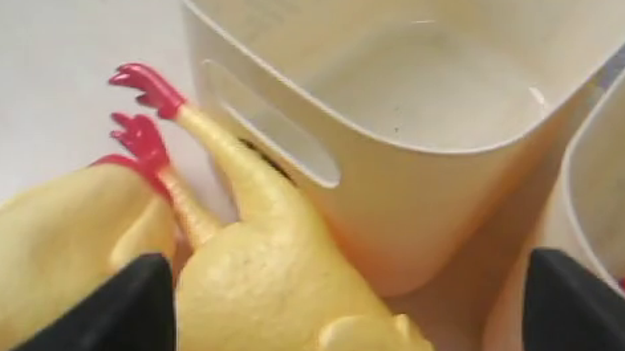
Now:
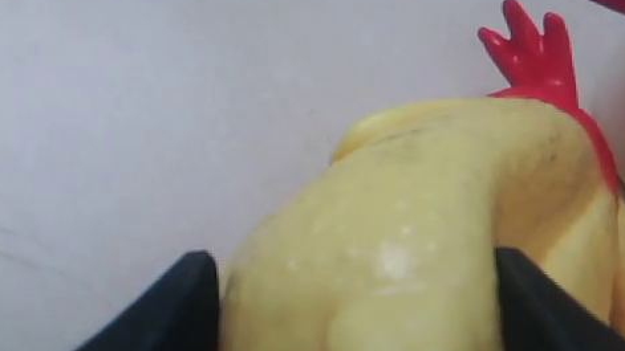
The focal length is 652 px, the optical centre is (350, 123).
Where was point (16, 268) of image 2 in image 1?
out of view
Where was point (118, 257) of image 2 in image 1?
out of view
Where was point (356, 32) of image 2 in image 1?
[49, 153]
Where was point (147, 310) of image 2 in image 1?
on the gripper
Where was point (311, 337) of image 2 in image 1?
out of view
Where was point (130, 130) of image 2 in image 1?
out of view
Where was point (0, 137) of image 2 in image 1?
out of view
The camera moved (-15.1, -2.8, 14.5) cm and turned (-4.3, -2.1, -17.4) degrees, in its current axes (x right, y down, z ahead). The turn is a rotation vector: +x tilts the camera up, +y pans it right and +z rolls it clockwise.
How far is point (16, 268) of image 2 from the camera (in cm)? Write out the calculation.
In image 1: out of view, so can't triangulate
Depth: about 15.7 cm
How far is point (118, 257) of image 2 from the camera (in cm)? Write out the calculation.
In image 1: out of view, so can't triangulate
Depth: about 16.5 cm
